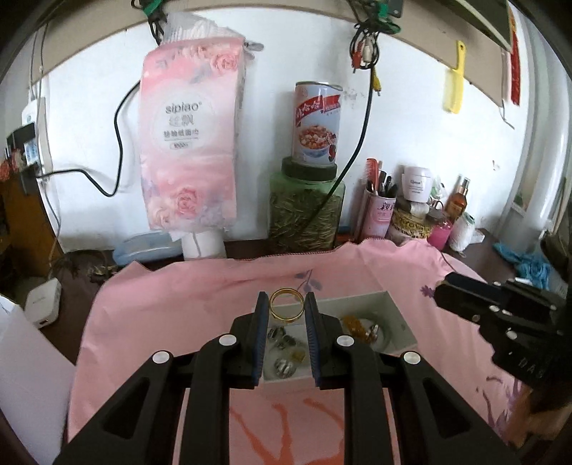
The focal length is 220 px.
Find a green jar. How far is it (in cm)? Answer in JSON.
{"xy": [299, 189], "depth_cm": 31.1}
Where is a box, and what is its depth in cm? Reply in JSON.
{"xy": [378, 307], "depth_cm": 29.2}
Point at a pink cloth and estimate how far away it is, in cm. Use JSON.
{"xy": [173, 309], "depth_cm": 27.9}
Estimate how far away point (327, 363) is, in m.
0.072
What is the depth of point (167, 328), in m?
0.253
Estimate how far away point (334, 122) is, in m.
0.255
